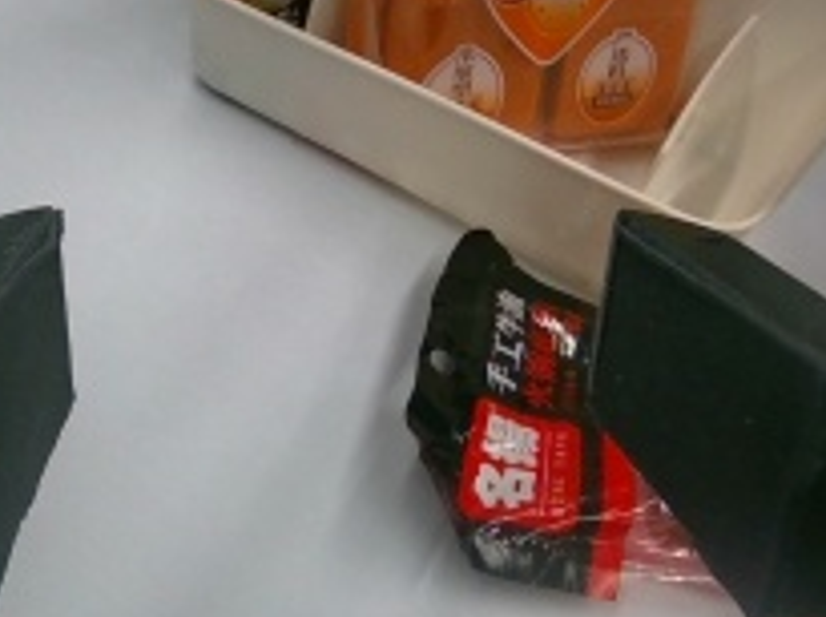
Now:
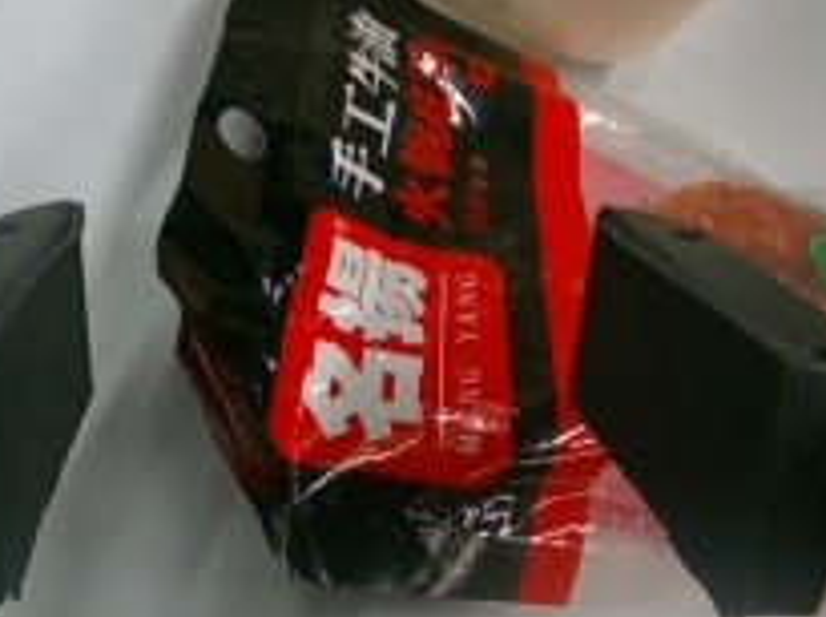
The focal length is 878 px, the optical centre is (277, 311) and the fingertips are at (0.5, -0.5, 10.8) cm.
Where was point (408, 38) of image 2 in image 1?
[531, 303]
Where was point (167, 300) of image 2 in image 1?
[413, 442]
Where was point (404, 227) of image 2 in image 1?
[527, 408]
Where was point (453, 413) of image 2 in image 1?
[550, 498]
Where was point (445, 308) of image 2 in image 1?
[548, 449]
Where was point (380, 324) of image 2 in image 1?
[513, 456]
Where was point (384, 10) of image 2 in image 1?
[518, 289]
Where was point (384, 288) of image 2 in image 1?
[516, 438]
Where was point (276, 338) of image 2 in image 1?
[460, 461]
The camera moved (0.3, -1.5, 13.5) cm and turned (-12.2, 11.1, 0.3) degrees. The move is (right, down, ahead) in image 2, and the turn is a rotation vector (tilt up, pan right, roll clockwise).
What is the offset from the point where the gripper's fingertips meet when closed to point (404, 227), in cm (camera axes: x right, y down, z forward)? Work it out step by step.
In image 1: (527, 408)
Lens distortion: small
Corrected for the turn = (527, 408) rotated by (12.2, -11.1, -0.3) degrees = (350, 219)
Parallax in x = 350 − 404 = -54 px
Pixels from centre = 350 − 277 = 73 px
Depth = (focal length × move right − pixels from centre × move ahead) ÷ parallax = (878 × 0.3 − 73 × 13.5) ÷ (-54) = (263.4 − 985.5) ÷ (-54) = -722.1 ÷ (-54) = 13.4 cm
Right of the camera = (x − centre x) × depth ÷ focal length = (404 − 277) × 13.4 ÷ 878 = 1.9 cm
Down from the camera = (y − centre y) × depth ÷ focal length = (227 − 311) × 13.4 ÷ 878 = -1.3 cm
From the fingertips = (right, down, depth) − fingertips = (1.9, -1.3, 13.4) − (0.5, -0.5, 10.8) = (1.4, -0.8, 2.6) cm
Between the fingers? no
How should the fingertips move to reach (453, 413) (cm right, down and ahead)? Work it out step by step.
In image 1: (550, 498)
Lens distortion: small
Corrected for the turn = (550, 498) rotated by (12.2, -11.1, -0.3) degrees = (368, 303)
Parallax in y = 303 − 413 = -110 px
Pixels from centre = 303 − 311 = -8 px
Depth = (focal length × move down − pixels from centre × move ahead) ÷ parallax = (878 × (-1.5) − (-8) × 13.5) ÷ (-110) = (-1317 − (-108)) ÷ (-110) = -1209 ÷ (-110) = 11.0 cm
Right of the camera = (x − centre x) × depth ÷ focal length = (453 − 277) × 11.0 ÷ 878 = 2.2 cm
Down from the camera = (y − centre y) × depth ÷ focal length = (413 − 311) × 11.0 ÷ 878 = 1.3 cm
From the fingertips = (right, down, depth) − fingertips = (2.2, 1.3, 11.0) − (0.5, -0.5, 10.8) = (1.7, 1.8, 0.2) cm
Between the fingers? maybe
